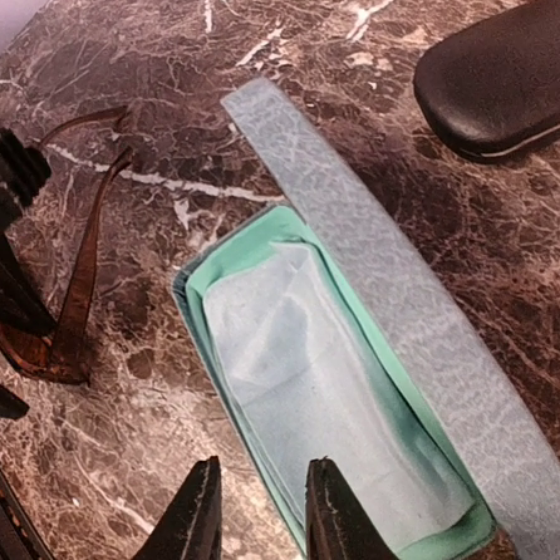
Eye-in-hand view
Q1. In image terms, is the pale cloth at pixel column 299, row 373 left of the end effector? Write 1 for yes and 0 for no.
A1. 0

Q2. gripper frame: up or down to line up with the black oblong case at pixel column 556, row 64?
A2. In the end effector's frame, pointing straight at the black oblong case at pixel column 556, row 64 requires the gripper to move up.

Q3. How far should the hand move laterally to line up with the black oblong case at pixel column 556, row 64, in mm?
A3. The arm's lateral step to align the jaws with the black oblong case at pixel column 556, row 64 is 124 millimeters right.

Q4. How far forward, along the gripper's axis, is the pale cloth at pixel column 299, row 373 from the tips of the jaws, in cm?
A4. The approach-axis offset between the TCP and the pale cloth at pixel column 299, row 373 is 6.9 centimeters.

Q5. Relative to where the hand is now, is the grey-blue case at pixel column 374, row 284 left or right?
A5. Horizontally, the grey-blue case at pixel column 374, row 284 is offset from the gripper to the right.

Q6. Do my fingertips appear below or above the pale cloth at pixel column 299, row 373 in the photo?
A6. The fingertips appear below the pale cloth at pixel column 299, row 373 in the photo.

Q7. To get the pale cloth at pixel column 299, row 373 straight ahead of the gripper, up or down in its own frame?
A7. To aim directly at the pale cloth at pixel column 299, row 373, the end effector must shift, in its own frame, down.

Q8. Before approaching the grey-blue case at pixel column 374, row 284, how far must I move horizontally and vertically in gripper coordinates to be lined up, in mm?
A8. To line the gripper up with the grey-blue case at pixel column 374, row 284 in its own frame, it should move 23 millimeters right and 44 millimeters up.

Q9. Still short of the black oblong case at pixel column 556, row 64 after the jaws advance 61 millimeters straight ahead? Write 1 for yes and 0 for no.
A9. 1

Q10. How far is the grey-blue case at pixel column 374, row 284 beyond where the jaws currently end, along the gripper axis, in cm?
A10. The approach-axis offset between the TCP and the grey-blue case at pixel column 374, row 284 is 1.6 centimeters.

